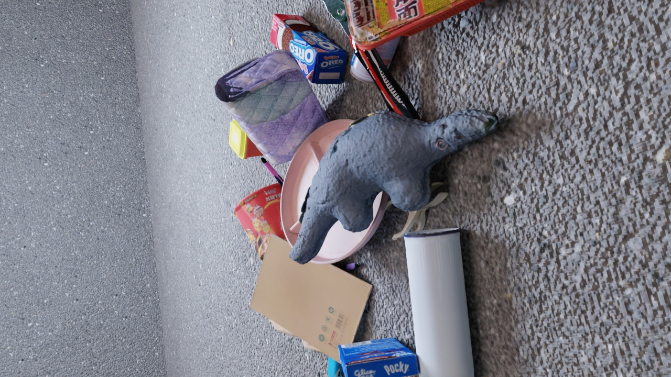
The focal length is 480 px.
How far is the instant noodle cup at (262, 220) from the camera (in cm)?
91.4
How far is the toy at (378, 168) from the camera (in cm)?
61.8
